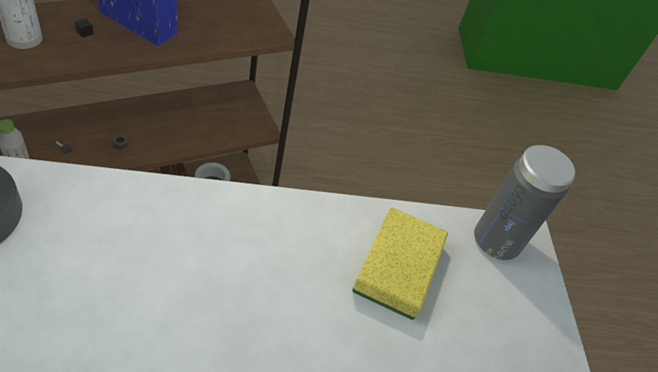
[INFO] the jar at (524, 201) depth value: 612 millimetres
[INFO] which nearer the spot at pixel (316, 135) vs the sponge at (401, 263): the sponge at (401, 263)
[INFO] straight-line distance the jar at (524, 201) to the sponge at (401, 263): 144 millimetres
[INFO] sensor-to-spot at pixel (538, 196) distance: 599 millimetres
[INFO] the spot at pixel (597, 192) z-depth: 2080 millimetres
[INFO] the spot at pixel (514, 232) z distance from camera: 647 millimetres
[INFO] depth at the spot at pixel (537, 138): 2213 millimetres
